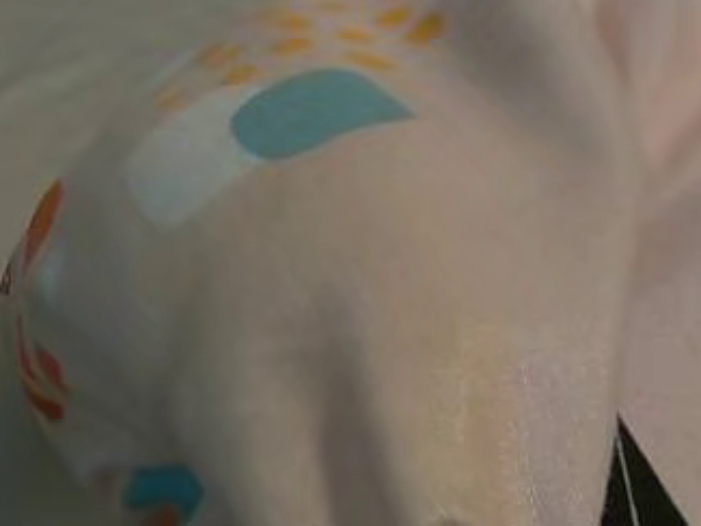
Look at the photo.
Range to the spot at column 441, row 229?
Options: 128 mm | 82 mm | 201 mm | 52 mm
82 mm

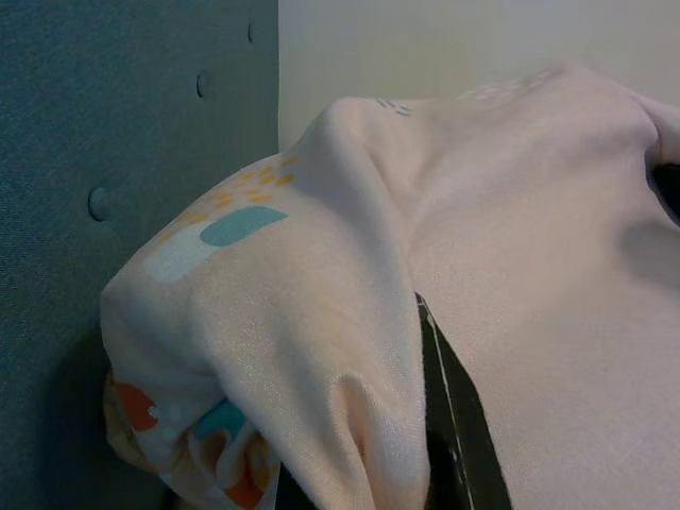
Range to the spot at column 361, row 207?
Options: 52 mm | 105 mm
105 mm

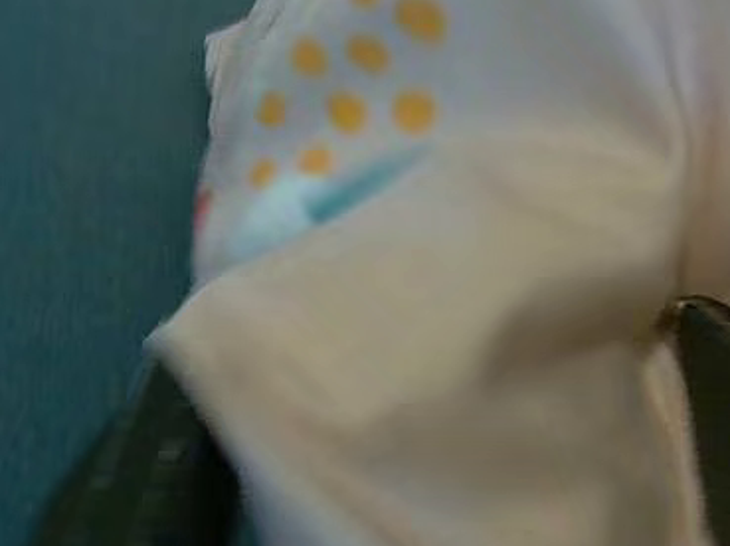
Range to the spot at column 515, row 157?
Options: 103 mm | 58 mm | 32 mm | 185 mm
103 mm

